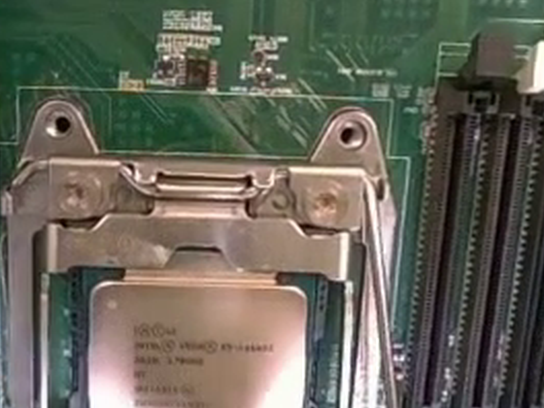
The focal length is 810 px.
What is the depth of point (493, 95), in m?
0.14
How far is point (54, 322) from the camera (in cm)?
16.2
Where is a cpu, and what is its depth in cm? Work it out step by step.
Pixel: (196, 376)
Endpoints: (87, 367), (305, 375)
Apparent size = √((305 - 87)² + (375 - 367)²) = 218 px
Actual size ≈ 4.3 cm
Distance = focal length × actual size / apparent size = 810 × 4.3 / 218 = 16.0 cm
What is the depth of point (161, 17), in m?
0.15
